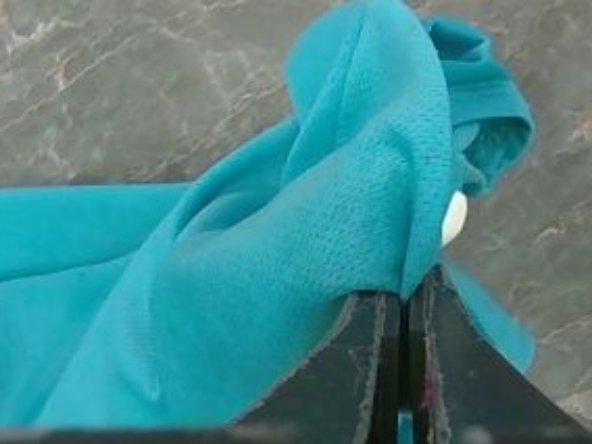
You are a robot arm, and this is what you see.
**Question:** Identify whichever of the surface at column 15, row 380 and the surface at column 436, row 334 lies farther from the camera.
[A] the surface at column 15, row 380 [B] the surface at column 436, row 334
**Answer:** [A]

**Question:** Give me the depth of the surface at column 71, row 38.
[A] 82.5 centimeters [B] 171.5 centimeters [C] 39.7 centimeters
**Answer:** [C]

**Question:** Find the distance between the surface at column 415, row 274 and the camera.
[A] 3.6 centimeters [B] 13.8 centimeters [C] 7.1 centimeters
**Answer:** [B]

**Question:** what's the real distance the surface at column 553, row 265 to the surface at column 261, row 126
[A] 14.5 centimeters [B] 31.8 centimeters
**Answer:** [A]

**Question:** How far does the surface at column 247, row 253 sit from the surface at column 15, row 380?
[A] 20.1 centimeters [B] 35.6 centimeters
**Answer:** [A]

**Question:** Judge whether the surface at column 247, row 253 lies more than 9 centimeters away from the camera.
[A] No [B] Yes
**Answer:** [B]

